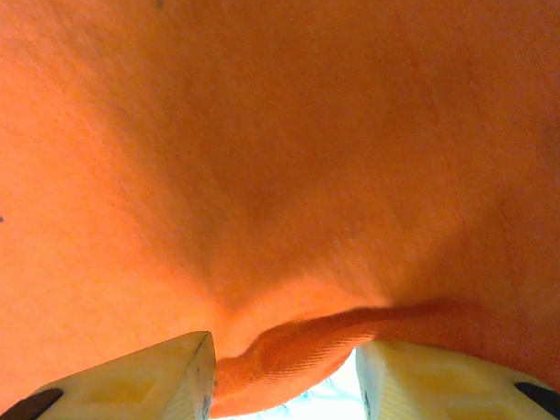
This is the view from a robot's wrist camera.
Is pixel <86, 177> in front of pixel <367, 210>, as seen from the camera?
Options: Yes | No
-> No
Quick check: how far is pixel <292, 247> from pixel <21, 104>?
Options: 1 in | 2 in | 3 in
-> 3 in
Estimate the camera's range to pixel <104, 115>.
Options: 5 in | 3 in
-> 3 in
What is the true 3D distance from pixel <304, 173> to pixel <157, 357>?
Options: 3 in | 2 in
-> 2 in
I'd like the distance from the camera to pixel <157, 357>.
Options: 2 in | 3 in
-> 3 in
